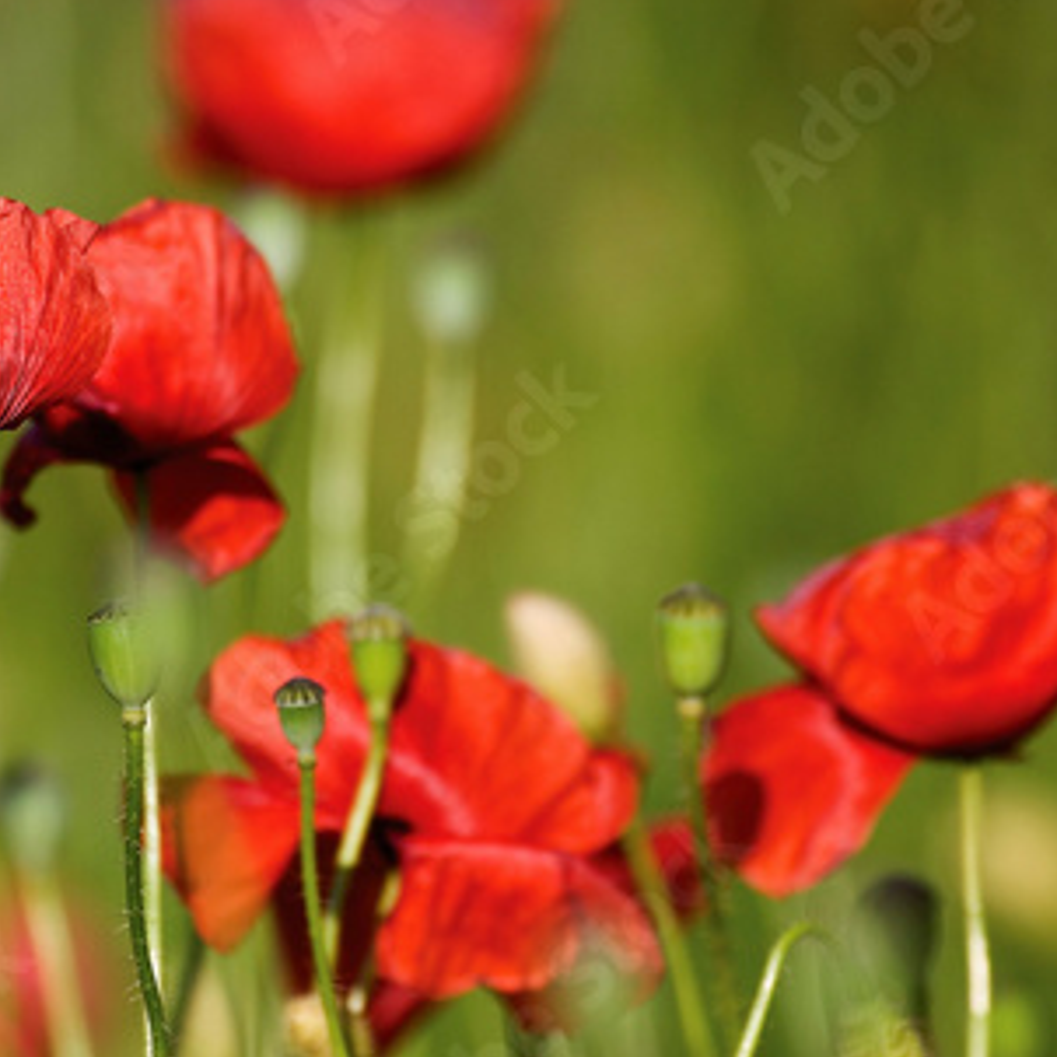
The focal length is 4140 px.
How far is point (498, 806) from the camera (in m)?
0.649
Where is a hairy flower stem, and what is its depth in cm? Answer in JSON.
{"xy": [141, 929], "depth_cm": 57.4}
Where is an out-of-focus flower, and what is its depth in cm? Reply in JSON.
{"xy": [915, 670], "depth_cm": 66.0}
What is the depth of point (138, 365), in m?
0.643
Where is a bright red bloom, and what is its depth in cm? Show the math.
Position in the image: (435, 820)
Endpoints: (208, 708), (652, 936)
Size in pixels = sqrt((652 - 208)^2 + (936 - 708)^2) = 499 px
Physical size ≈ 7.7 cm
Distance from the camera = focal length * physical size / size in pixels = 4140 * 7.7 / 499 = 63.9 cm
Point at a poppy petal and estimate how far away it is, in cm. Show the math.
Position in the image: (792, 785)
Endpoints: (743, 876), (838, 712)
Size in pixels = sqrt((838 - 743)^2 + (876 - 712)^2) = 190 px
Physical size ≈ 3.1 cm
Distance from the camera = focal length * physical size / size in pixels = 4140 * 3.1 / 190 = 67.5 cm
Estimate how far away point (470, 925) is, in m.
0.626
